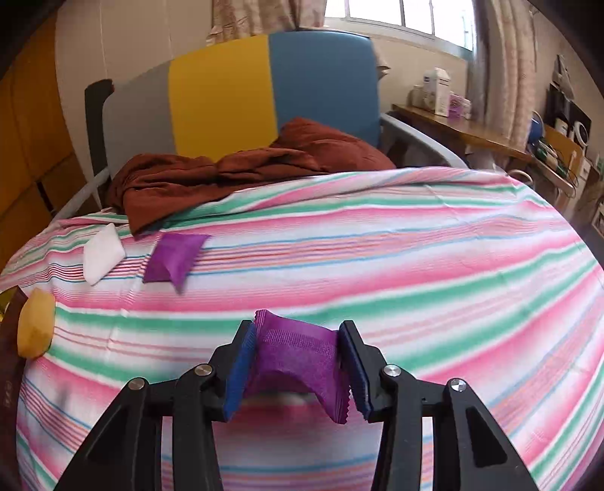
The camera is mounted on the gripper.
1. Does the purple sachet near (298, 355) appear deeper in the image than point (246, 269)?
no
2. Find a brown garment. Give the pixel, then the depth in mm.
(241, 165), 259 millimeters
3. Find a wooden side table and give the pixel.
(475, 136)
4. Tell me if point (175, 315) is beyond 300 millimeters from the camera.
no
